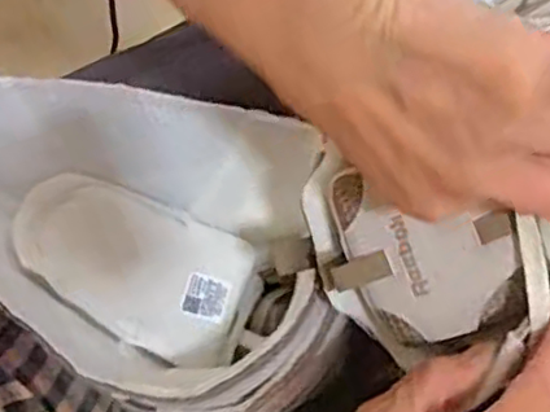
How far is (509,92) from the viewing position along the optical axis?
0.22 meters

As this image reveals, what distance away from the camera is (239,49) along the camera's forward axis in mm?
229

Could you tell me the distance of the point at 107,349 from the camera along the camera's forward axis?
1.303 feet

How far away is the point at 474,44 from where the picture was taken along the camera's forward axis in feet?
0.72

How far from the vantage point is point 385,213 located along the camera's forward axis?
31.5 cm

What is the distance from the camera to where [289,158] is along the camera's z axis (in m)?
0.44

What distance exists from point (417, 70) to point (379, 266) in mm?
114

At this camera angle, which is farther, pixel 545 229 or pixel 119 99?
pixel 119 99

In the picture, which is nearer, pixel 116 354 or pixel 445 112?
pixel 445 112

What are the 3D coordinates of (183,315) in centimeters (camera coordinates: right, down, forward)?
(-5.1, 6.1, 42.4)

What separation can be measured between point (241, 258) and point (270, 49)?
0.23 meters

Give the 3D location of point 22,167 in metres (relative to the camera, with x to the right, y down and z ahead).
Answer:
(-0.133, -0.020, 0.397)

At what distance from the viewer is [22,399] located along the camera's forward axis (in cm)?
32.6

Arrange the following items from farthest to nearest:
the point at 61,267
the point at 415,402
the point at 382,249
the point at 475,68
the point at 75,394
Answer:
the point at 61,267 → the point at 75,394 → the point at 382,249 → the point at 415,402 → the point at 475,68

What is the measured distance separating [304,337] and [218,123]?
0.420 ft

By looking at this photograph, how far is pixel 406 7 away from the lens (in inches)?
8.82

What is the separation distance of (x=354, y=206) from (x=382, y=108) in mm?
94

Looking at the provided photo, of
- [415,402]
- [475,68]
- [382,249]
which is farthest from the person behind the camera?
[382,249]

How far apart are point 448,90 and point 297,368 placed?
0.18 meters

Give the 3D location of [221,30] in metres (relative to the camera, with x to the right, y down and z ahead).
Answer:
(-0.016, -0.051, 0.222)

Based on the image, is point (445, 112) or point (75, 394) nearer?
point (445, 112)

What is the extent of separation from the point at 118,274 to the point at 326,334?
120 mm

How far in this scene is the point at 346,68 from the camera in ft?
0.75
